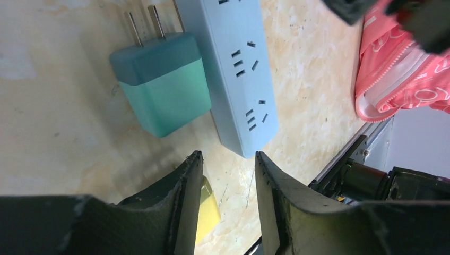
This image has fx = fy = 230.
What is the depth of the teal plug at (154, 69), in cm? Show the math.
Actual size ≈ 4.4 cm
Edges: (121, 87), (197, 47)
Size in pixels = √((197 − 121)² + (87 − 47)²) = 86 px
Depth = focal length × actual size / size in pixels = 230 × 4.4 / 86 = 11.8 cm
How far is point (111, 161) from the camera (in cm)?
13.1
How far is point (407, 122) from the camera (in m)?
0.579
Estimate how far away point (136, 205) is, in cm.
6.7
